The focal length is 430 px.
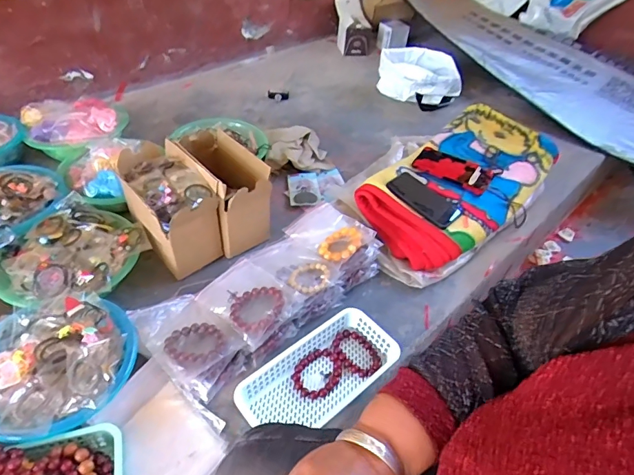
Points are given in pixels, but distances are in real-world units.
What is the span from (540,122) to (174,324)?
135.9 cm

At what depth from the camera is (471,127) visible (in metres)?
1.118

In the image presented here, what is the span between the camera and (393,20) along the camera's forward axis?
1.778 meters

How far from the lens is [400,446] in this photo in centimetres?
34.7

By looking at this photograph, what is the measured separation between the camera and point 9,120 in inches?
42.86

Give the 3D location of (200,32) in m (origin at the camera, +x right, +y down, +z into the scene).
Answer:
(-0.405, -0.715, 1.513)

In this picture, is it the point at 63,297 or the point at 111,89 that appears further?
the point at 111,89

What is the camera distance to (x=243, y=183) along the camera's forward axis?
3.121 ft

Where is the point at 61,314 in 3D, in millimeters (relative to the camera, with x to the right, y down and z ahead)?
(-397, 119, 681)

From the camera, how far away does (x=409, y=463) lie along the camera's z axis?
13.63 inches

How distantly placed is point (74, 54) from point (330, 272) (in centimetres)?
102.2

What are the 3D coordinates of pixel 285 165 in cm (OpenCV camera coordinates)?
(-8.1, -18.7, 112.8)

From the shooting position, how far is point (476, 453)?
28.9 cm

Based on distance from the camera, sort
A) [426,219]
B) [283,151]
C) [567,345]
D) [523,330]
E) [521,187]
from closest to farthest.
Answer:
[567,345] → [523,330] → [426,219] → [521,187] → [283,151]

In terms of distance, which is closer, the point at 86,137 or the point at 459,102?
the point at 86,137

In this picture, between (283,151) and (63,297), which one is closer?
(63,297)

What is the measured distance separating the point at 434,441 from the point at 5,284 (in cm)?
72.3

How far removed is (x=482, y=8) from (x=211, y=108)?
1.275 meters

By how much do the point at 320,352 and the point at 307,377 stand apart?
5.3cm

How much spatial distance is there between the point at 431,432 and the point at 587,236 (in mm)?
1258

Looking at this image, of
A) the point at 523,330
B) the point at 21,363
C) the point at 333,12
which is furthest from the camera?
the point at 333,12

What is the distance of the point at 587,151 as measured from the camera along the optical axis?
1.315m

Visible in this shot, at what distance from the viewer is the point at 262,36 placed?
5.574 ft
